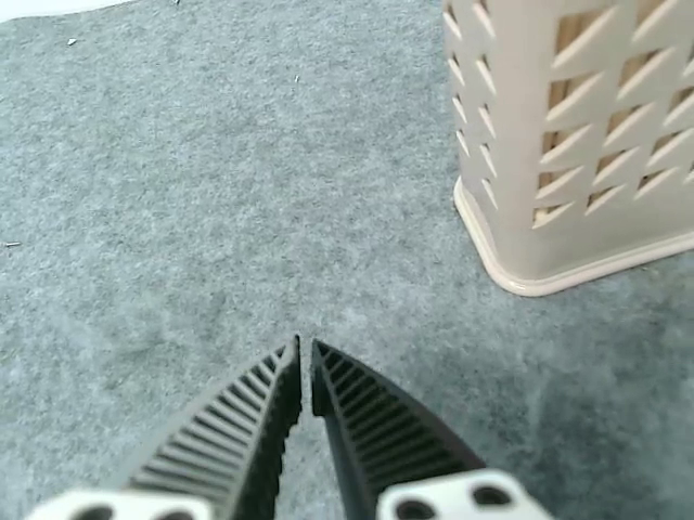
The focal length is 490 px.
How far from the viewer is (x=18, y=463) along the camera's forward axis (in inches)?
7.19

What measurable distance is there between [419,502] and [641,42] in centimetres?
9.5

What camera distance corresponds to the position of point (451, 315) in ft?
0.572

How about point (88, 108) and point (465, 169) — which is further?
point (88, 108)

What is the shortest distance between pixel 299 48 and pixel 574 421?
23.2 cm

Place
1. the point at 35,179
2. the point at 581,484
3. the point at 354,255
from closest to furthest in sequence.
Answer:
1. the point at 581,484
2. the point at 354,255
3. the point at 35,179

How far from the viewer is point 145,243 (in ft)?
0.747

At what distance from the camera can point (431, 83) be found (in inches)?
9.46

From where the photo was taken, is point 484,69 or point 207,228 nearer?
point 484,69

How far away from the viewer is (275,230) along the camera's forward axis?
8.41 inches

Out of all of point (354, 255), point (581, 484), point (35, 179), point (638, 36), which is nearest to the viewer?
point (638, 36)

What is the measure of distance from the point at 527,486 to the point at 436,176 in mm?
121

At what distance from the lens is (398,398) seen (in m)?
0.101

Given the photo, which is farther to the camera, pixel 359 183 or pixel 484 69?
pixel 359 183

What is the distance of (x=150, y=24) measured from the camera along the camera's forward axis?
0.329 metres

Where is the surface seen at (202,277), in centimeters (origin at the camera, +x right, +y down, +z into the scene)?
(-5.7, 1.0, 20.9)

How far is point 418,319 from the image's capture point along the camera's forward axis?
0.177 metres

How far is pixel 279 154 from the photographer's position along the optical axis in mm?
239

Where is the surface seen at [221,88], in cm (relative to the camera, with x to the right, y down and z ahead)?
(-6.5, -9.3, 27.8)

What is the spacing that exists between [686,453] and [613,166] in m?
0.085

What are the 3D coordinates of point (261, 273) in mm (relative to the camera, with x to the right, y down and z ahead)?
(-31, 8, 203)

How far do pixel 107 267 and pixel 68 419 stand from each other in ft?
0.222
